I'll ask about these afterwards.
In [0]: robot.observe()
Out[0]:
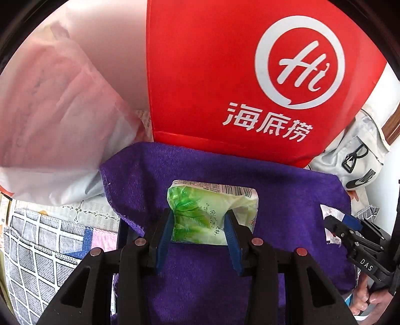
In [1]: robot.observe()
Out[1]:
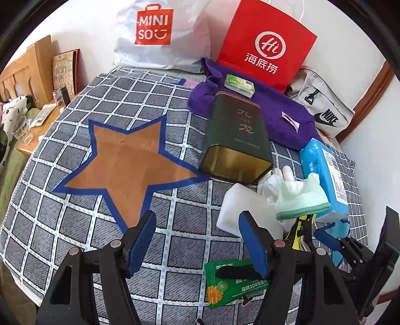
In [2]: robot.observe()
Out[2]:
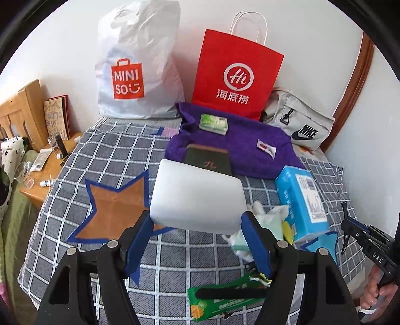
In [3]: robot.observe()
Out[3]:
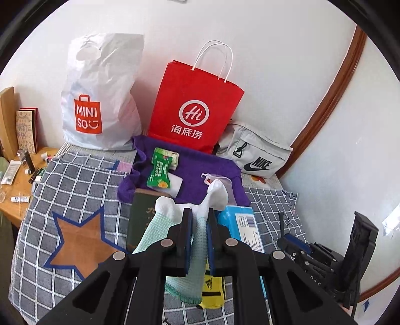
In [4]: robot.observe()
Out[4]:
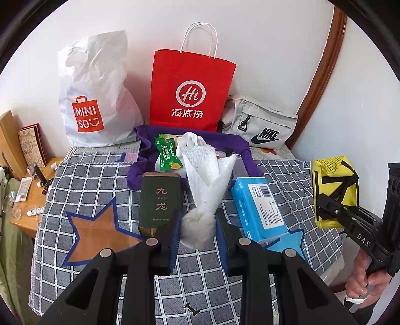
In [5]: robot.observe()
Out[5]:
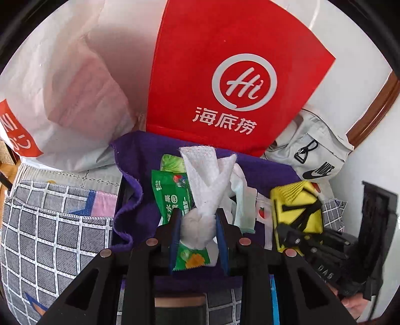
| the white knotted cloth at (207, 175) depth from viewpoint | 13.2cm |
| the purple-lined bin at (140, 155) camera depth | 20.7cm |
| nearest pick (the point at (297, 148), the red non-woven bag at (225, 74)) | the red non-woven bag at (225, 74) |
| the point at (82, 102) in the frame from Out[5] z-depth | 10.7cm |
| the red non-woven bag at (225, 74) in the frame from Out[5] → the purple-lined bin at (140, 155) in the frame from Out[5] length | 15.5cm |
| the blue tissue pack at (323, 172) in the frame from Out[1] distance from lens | 20.7cm |
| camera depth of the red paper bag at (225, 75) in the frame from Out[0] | 9.0cm |
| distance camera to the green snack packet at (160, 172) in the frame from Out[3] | 37.3cm |
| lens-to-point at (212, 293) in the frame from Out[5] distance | 16.3cm |
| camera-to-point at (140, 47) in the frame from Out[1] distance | 24.2cm |
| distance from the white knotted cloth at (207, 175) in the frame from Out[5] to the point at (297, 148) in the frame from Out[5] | 26.1cm |
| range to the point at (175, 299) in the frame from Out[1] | 11.7cm |
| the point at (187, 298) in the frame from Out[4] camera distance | 20.5cm |
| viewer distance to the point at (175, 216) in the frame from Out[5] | 10.5cm |
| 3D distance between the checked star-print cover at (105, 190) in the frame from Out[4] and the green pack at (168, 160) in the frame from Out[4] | 17.0cm |
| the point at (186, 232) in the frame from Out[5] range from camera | 11.7cm |
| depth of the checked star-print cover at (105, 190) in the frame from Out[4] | 31.2cm |
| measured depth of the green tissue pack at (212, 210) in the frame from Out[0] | 11.8cm |
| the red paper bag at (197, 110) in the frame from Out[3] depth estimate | 40.4cm |
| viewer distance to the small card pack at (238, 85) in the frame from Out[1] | 31.9cm |
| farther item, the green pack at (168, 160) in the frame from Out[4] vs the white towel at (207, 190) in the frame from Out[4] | the green pack |
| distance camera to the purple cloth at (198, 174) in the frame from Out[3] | 47.7cm |
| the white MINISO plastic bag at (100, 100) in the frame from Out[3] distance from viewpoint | 25.2cm |
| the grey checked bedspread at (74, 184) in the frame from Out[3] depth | 28.2cm |
